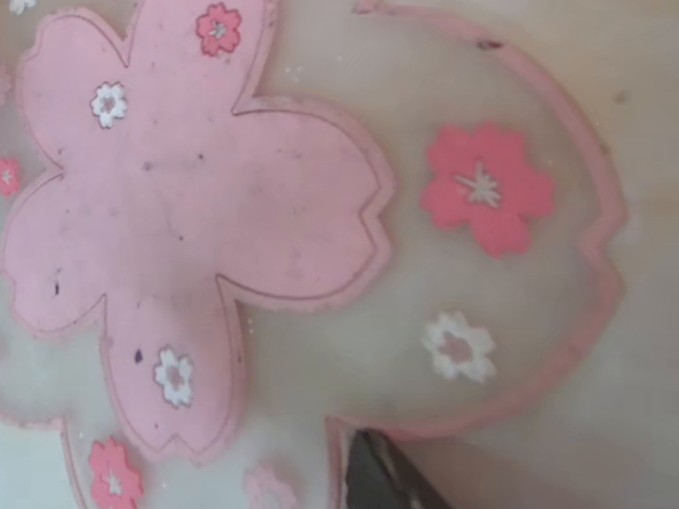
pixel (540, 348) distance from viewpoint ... 0.101 metres
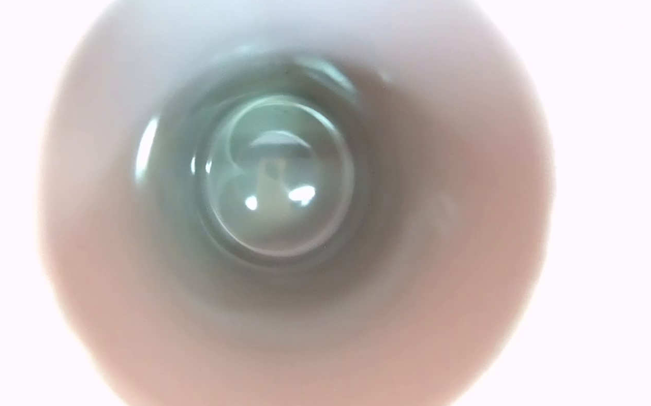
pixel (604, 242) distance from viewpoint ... 0.193 metres
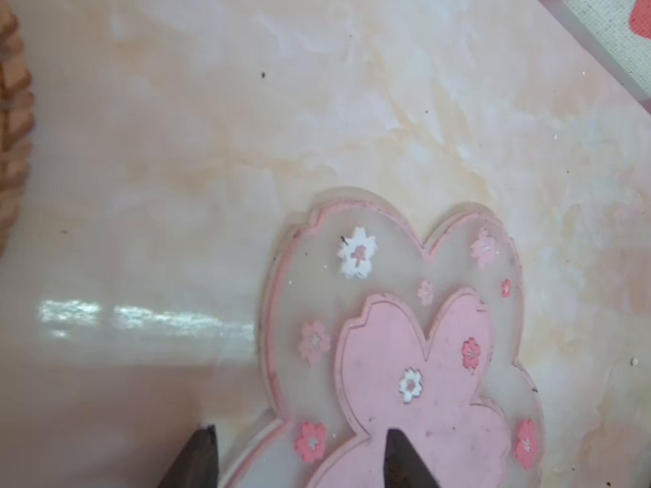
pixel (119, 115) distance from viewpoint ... 0.085 metres
